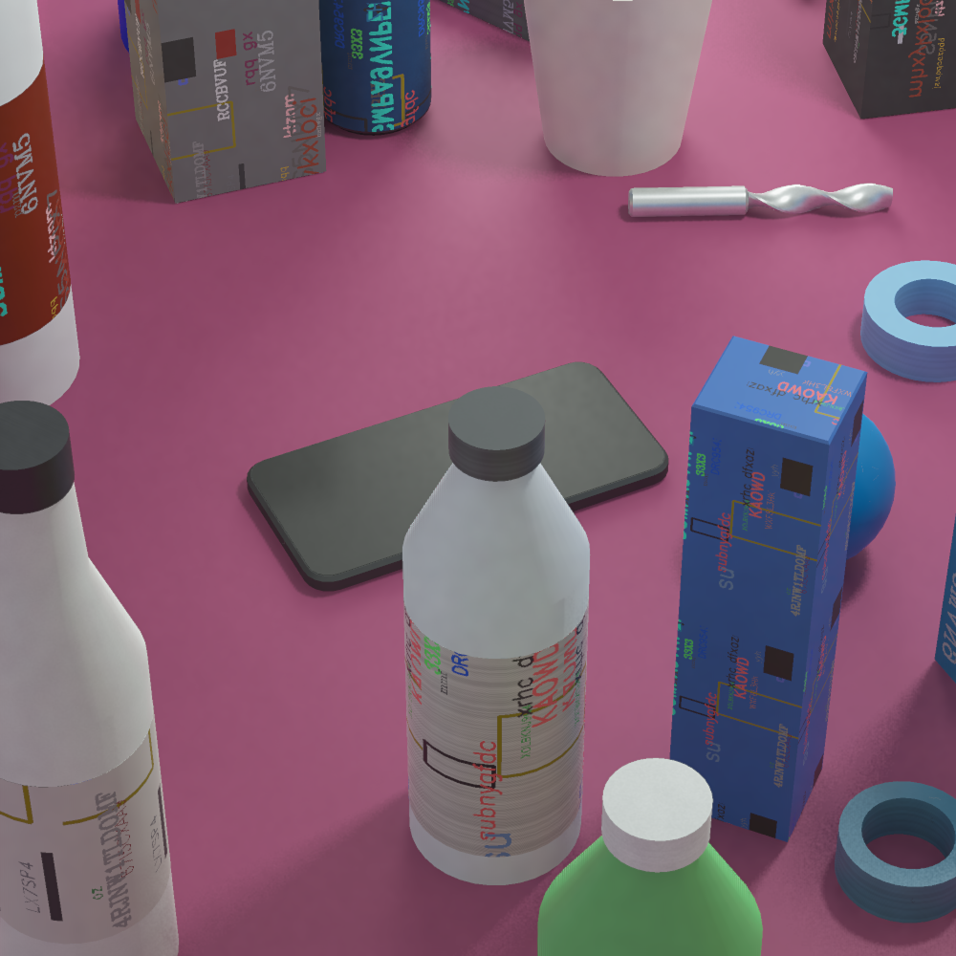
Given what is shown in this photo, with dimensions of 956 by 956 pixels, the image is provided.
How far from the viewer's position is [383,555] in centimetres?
112.3

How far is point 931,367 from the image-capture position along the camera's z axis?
120.5 centimetres

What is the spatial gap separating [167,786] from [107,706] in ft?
0.555

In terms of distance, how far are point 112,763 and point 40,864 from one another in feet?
0.154

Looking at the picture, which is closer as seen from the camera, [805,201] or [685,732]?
[685,732]

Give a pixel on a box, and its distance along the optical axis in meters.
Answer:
(764,577), 0.949 meters

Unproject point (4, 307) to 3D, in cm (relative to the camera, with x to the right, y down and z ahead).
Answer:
(-18.6, -6.7, 115.5)

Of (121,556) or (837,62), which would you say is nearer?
(121,556)

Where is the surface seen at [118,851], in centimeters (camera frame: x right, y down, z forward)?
(-11.3, 11.7, 92.3)

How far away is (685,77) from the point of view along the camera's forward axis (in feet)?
4.232

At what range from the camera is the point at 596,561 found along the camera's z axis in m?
1.132

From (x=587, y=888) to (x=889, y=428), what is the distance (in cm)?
41.4

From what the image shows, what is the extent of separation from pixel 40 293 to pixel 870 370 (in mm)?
340

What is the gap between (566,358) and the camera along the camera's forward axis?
4.009 ft

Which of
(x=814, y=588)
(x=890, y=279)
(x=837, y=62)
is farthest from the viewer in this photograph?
(x=837, y=62)

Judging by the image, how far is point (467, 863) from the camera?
1008mm

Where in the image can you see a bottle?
(495,651)

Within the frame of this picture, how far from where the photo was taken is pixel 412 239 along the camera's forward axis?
1282mm

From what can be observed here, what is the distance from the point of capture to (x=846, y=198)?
1288 mm
